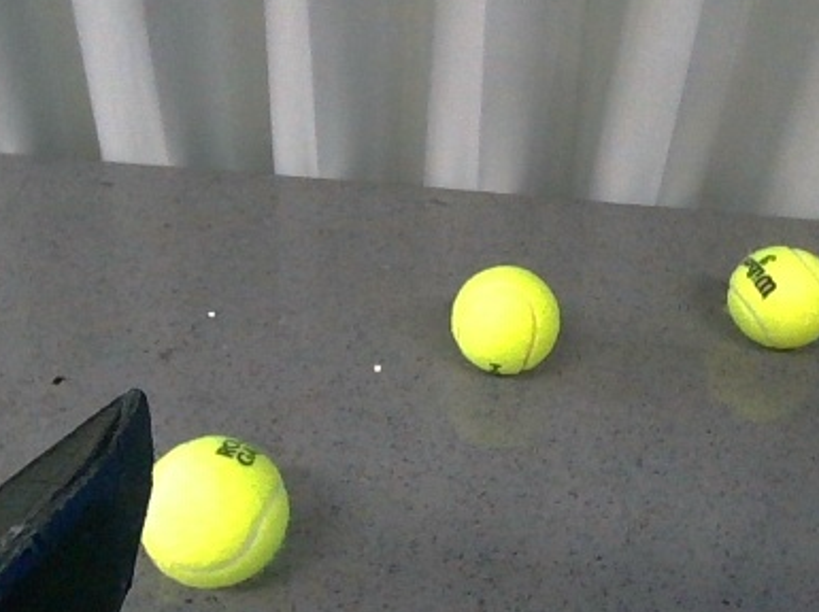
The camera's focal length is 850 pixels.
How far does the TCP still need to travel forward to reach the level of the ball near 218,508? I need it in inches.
about 7.1 inches
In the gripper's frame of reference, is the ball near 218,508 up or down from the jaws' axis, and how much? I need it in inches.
8.2 inches down
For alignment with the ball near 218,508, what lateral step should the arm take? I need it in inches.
3.6 inches left
